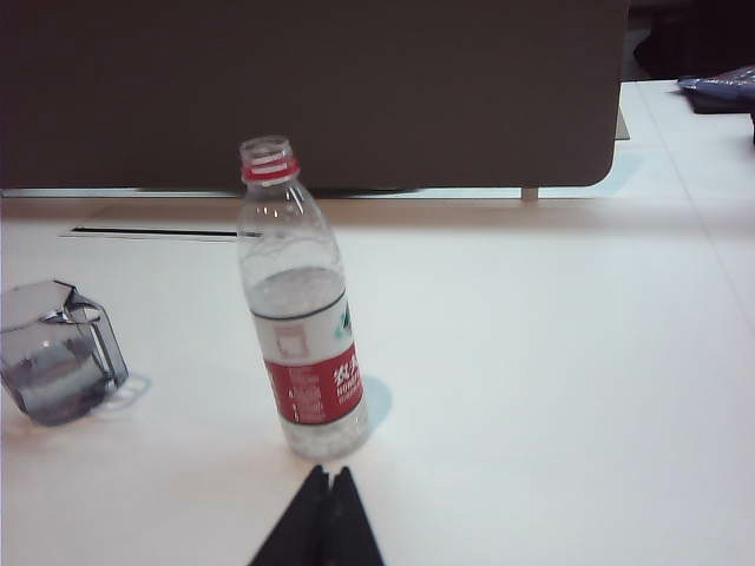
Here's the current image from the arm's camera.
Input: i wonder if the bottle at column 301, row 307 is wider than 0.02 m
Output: Yes.
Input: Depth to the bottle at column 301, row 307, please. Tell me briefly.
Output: Looking through the camera, the bottle at column 301, row 307 is about 0.321 m away.
